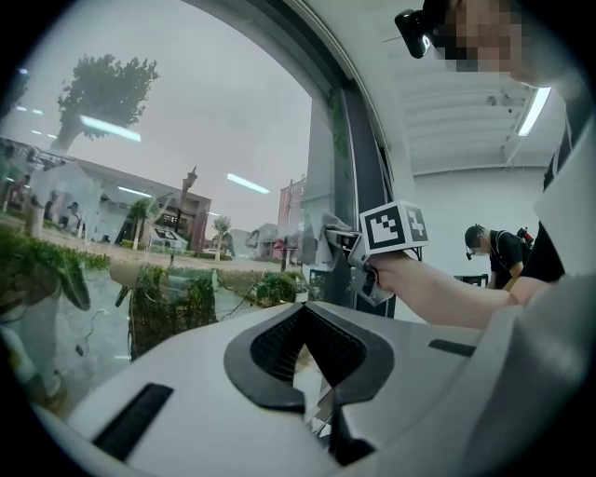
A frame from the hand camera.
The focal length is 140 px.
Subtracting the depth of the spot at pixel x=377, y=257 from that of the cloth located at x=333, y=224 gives 122 mm.
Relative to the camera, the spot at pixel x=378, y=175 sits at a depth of 546 mm.
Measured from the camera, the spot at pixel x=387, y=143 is 1285 mm away.
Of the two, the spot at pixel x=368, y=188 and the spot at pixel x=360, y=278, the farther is the spot at pixel x=368, y=188.
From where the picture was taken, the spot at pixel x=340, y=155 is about 669 mm away.
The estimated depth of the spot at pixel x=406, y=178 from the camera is 1215 mm.
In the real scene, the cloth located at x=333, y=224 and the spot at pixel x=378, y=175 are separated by 433 mm, point to point.
